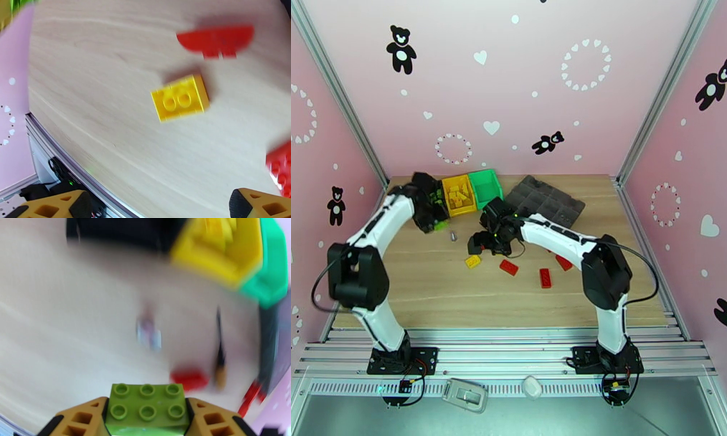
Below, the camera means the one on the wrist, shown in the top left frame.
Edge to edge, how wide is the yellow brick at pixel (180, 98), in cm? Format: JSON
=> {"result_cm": 3.2}
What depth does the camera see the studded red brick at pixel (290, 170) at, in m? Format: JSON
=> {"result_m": 0.126}
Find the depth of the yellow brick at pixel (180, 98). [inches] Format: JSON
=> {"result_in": 6.6}
